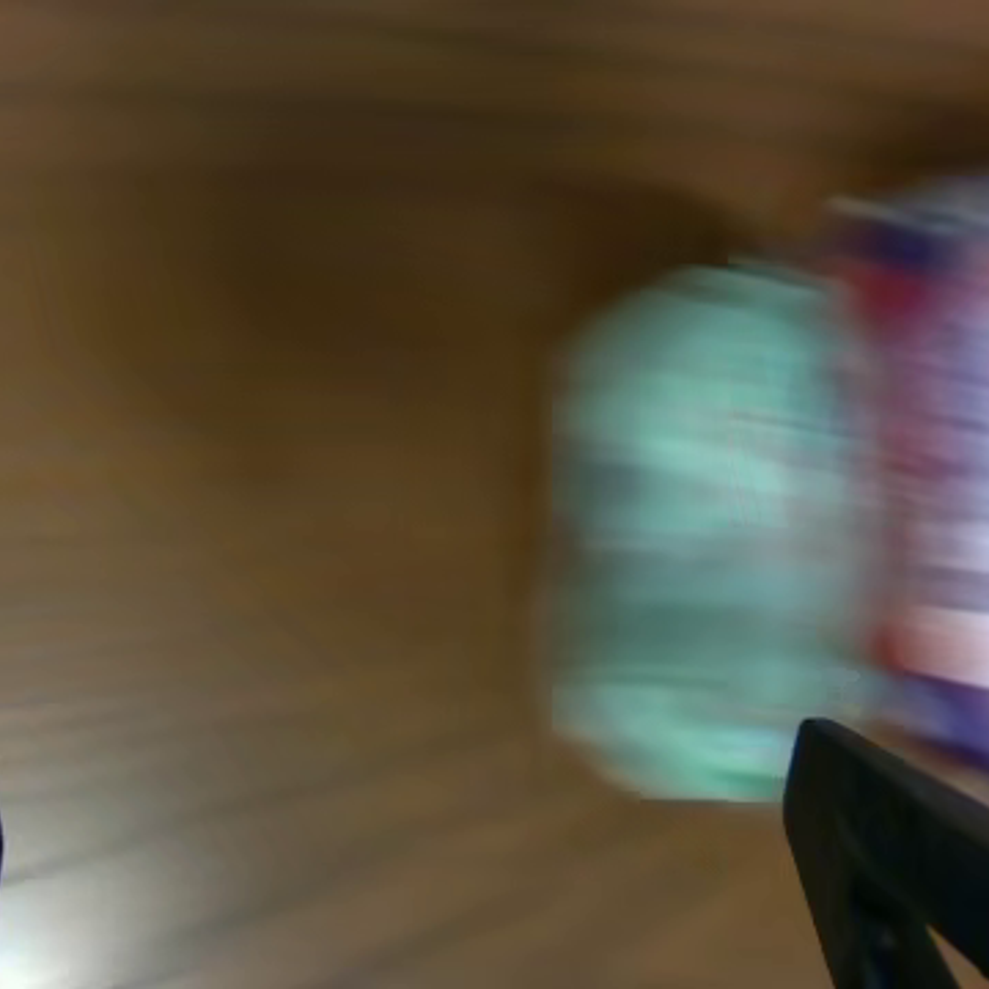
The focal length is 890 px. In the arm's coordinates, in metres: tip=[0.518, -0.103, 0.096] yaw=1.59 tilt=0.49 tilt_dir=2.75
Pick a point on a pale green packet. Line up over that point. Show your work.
Pale green packet: pixel (715, 512)
Going straight down, the gripper lands at: (270, 658)
Offset right in the image ~ 0.082 m
Offset up in the image ~ 0.032 m
Image right, in the arm's axes = (cos(yaw), sin(yaw)) = (cos(1.59), sin(1.59)) = (-0.019, 1.000)
Image up, in the arm's axes = (-sin(yaw), cos(yaw)) = (-1.000, -0.019)
Move = offset right * image right + offset up * image up = 0.082 * (-0.019, 1.000) + 0.032 * (-1.000, -0.019) = (-0.034, 0.081) m
New position = tip + move = (0.518, -0.103) + (-0.034, 0.081) = (0.484, -0.022) m
Distance to move = sqrt((-0.034)**2 + 0.081**2) = 0.088 m
Lined up before the move (within 0.02 m)? 0.088 >= 0.02, so no
